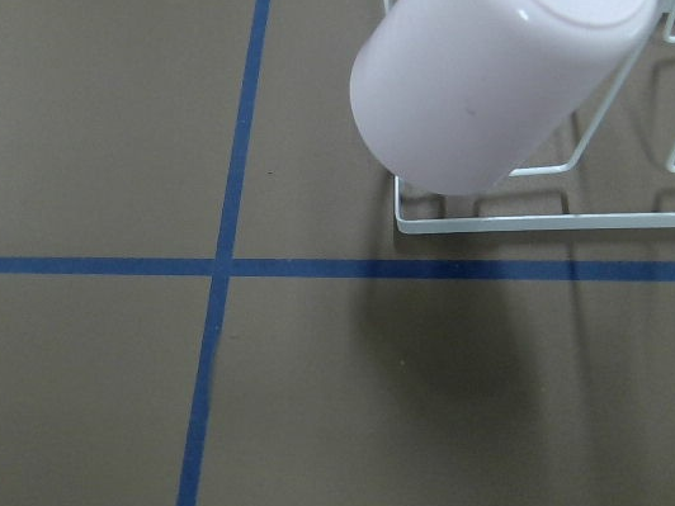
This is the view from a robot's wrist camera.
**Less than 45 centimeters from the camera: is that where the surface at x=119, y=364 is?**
yes

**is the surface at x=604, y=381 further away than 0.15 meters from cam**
yes

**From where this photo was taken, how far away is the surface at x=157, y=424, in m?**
0.292 meters

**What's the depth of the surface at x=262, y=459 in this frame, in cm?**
27.7 centimeters

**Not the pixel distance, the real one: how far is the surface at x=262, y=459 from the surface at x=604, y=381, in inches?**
6.4 inches

